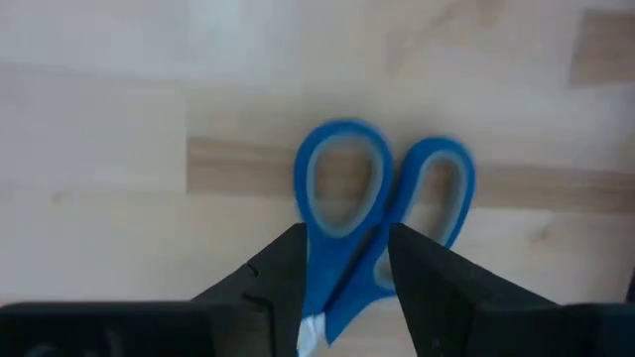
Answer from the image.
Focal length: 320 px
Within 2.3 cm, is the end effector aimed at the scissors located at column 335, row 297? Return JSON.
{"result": false}
